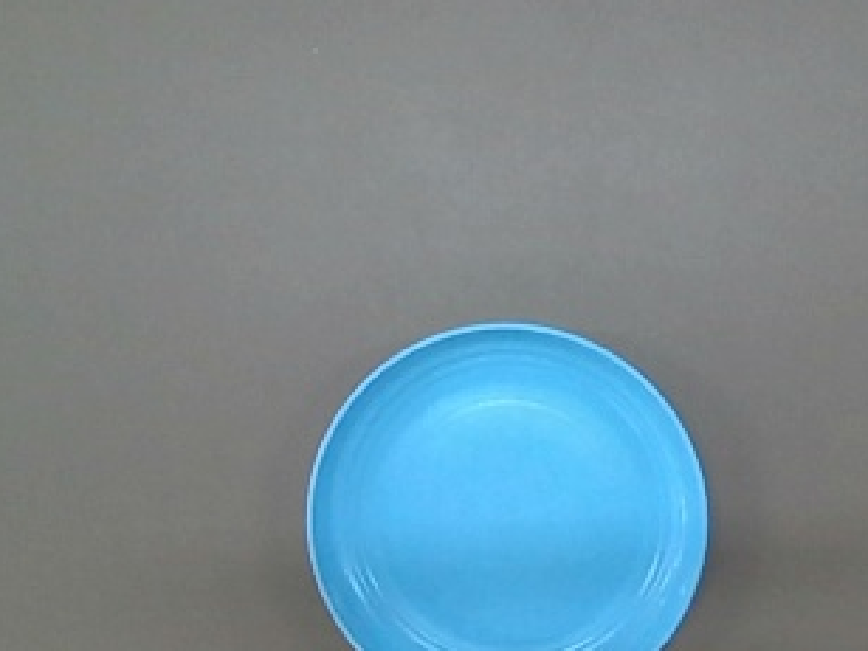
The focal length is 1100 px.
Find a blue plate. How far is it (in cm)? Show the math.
Pixel: (508, 488)
Endpoints: (308, 521), (705, 521)
Apparent size = 705 - 308 = 397 px
Physical size: about 19.6 cm
Distance = focal length * physical size / apparent size = 1100 * 19.6 / 397 = 54.3 cm
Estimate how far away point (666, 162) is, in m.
0.550
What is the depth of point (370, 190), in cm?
55.3
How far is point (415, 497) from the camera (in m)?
0.558
